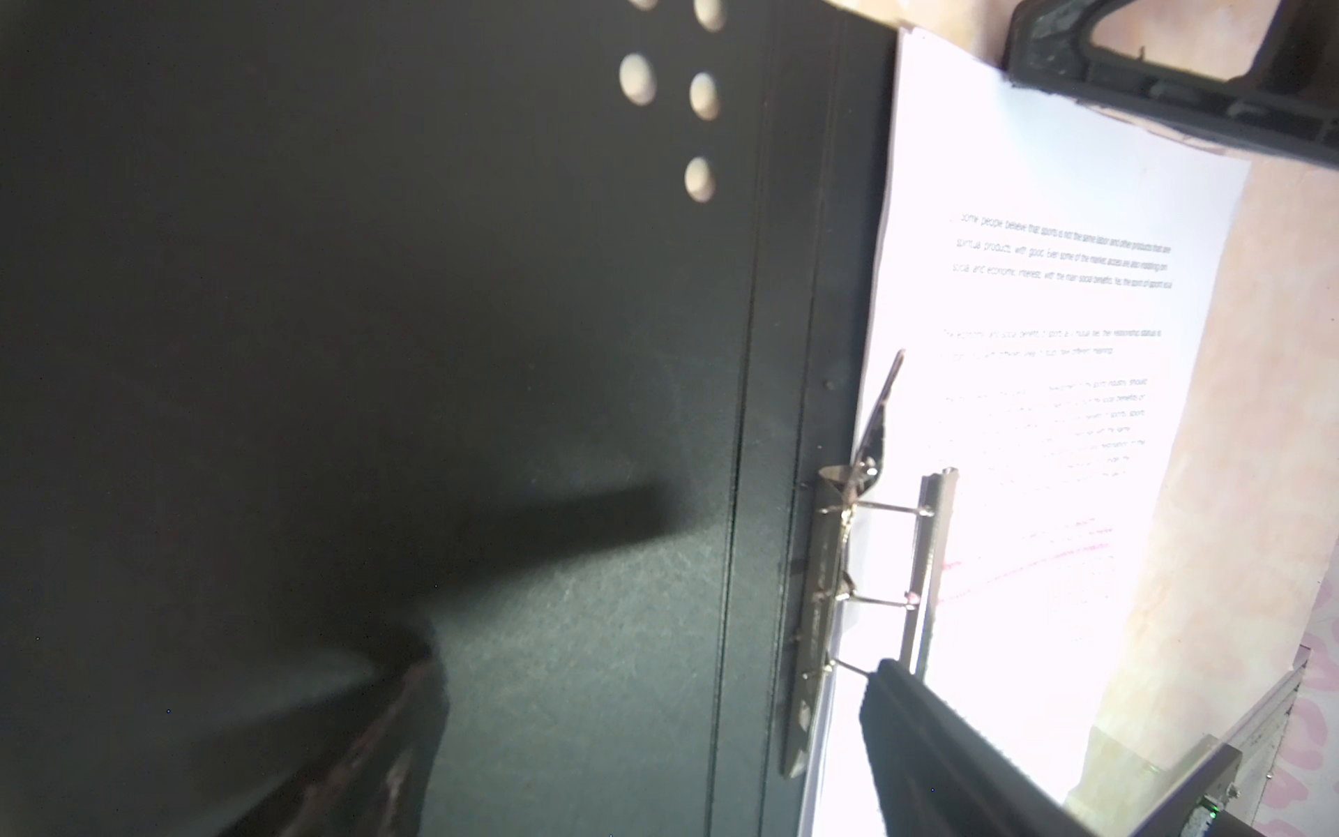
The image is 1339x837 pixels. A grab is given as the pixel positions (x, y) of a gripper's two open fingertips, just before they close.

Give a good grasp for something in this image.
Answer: [[877, 580], [946, 561]]

